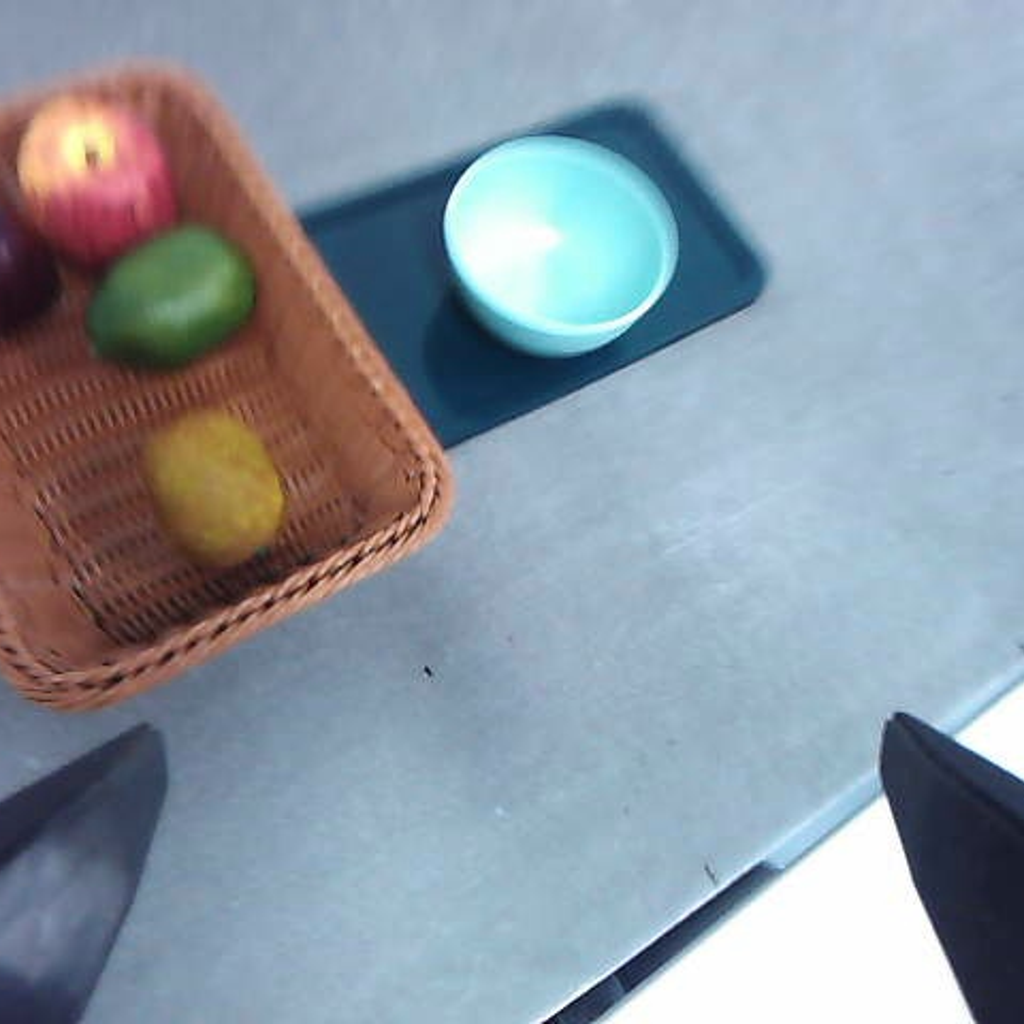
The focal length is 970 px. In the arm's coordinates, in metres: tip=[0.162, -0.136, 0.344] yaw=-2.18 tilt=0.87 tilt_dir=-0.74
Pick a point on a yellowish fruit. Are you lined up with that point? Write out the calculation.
Yellowish fruit: pixel (216, 483)
Spot straight below the gripper: (414, 960)
Offset right in the image ≈ -0.098 m
Offset up in the image ≈ 0.178 m
Image right, in the arm's axes = (cos(yaw), sin(yaw)) = (cos(-2.18), sin(-2.18)) = (-0.572, -0.820)
Image up, in the arm's axes = (-sin(yaw), cos(yaw)) = (0.820, -0.572)
Move = offset right × image right + offset up × image up = -0.098 × (-0.572, -0.820) + 0.178 × (0.820, -0.572) = (0.202, -0.021) m
Target = tip + move = (0.162, -0.136) + (0.202, -0.021) = (0.364, -0.157) m
Length of the move = √(0.202² + (-0.021)²) = 0.203 m
Lined up (within 0.02 m)? 0.203 ≥ 0.02, so no
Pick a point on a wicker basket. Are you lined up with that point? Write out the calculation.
Wicker basket: pixel (344, 427)
Spot straight below the gripper: (414, 960)
Offset right in the image ≈ -0.049 m
Offset up in the image ≈ 0.227 m
Image right, in the arm's axes = (cos(yaw), sin(yaw)) = (cos(-2.18), sin(-2.18)) = (-0.572, -0.820)
Image up, in the arm's axes = (-sin(yaw), cos(yaw)) = (0.820, -0.572)
Move = offset right × image right + offset up × image up = -0.049 × (-0.572, -0.820) + 0.227 × (0.820, -0.572) = (0.214, -0.090) m
Target = tip + move = (0.162, -0.136) + (0.214, -0.090) = (0.376, -0.226) m
Length of the move = √(0.214² + (-0.090)²) = 0.232 m
Lined up (within 0.02 m)? 0.232 ≥ 0.02, so no
